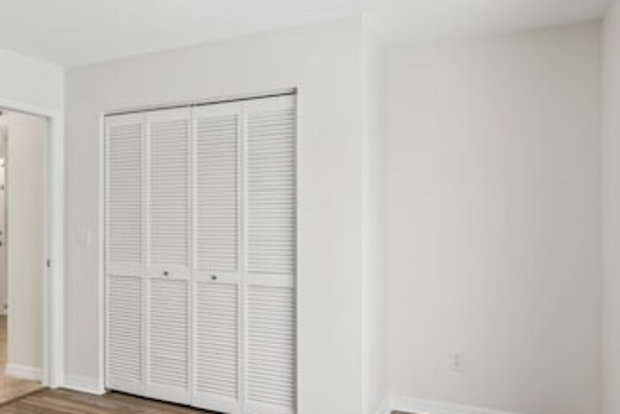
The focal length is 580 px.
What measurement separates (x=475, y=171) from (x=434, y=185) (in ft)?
0.85

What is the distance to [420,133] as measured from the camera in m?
3.93

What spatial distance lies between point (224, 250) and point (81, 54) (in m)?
1.68

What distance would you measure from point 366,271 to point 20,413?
238 centimetres

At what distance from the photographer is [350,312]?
332 cm

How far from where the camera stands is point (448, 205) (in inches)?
153

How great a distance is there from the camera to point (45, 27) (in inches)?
127

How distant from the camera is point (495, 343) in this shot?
3798 millimetres

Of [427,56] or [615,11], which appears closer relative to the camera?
[615,11]

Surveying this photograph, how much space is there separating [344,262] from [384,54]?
4.85 feet

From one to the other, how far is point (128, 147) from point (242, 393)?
184 cm

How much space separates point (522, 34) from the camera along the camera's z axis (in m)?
3.73

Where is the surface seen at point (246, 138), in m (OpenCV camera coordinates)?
(-0.41, -0.43, 3.61)

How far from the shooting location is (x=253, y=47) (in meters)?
3.54

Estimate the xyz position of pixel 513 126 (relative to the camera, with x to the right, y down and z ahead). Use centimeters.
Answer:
(121, -49, 376)

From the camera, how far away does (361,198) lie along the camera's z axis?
330 cm

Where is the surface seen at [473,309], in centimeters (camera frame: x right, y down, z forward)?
(100, 64, 384)

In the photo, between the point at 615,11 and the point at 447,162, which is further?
the point at 447,162

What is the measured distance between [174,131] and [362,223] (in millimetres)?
1427

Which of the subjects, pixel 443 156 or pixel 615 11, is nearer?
pixel 615 11

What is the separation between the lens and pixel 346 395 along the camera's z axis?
333cm
